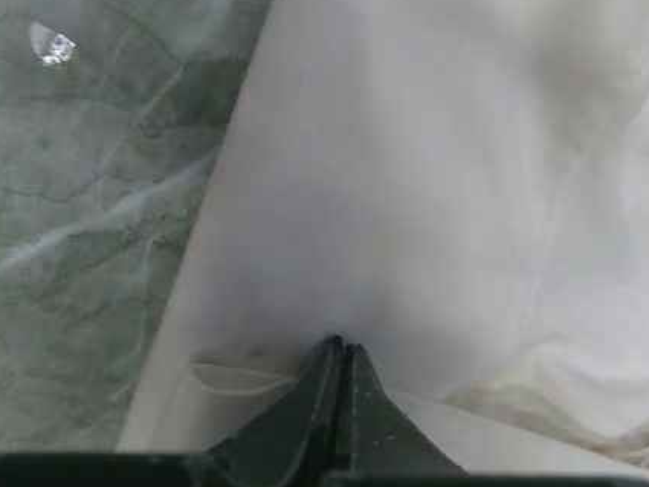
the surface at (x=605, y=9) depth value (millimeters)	131
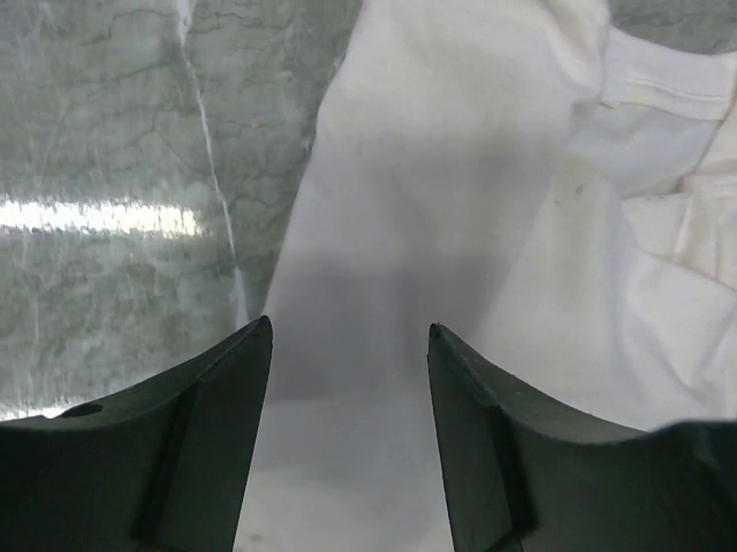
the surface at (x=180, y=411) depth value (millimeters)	81
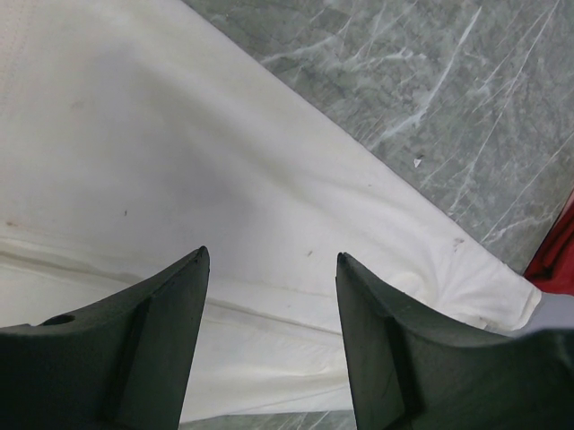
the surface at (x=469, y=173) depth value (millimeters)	359
